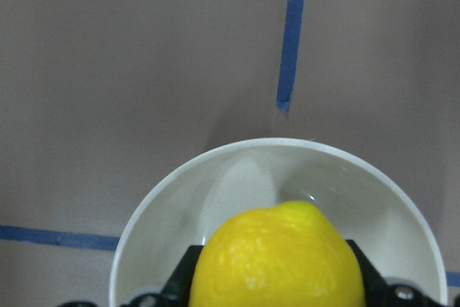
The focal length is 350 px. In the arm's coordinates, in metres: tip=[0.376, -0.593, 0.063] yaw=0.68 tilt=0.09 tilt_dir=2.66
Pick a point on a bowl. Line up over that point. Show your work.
Bowl: pixel (237, 177)
Spot straight below the gripper: (269, 258)
Offset right in the picture ≈ -0.017 m
Offset up in the picture ≈ 0.030 m
Picture right, in the arm's axes = (cos(yaw), sin(yaw)) = (cos(0.68), sin(0.68)) = (0.778, 0.629)
Picture up, in the arm's axes = (-sin(yaw), cos(yaw)) = (-0.629, 0.778)
Move = offset right × picture right + offset up × picture up = -0.017 × (0.778, 0.629) + 0.030 × (-0.629, 0.778) = (-0.032, 0.013) m
Goal = tip + move = (0.376, -0.593) + (-0.032, 0.013) = (0.344, -0.580) m
Distance to move = √((-0.032)² + 0.013²) = 0.035 m
Lined up before moving (within 0.02 m)? 0.035 ≥ 0.02, so no
